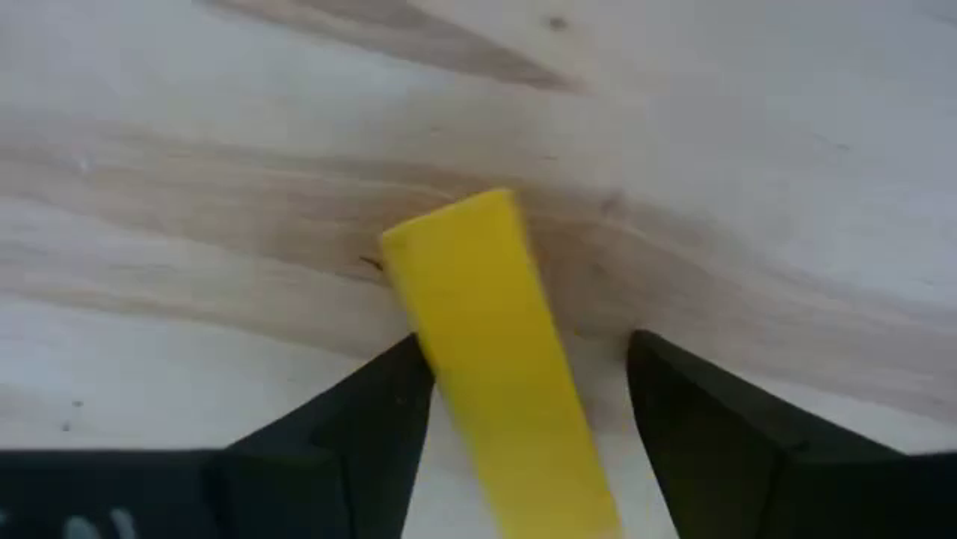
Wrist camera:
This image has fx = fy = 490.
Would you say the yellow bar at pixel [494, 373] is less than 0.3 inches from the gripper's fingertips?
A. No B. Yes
A. No

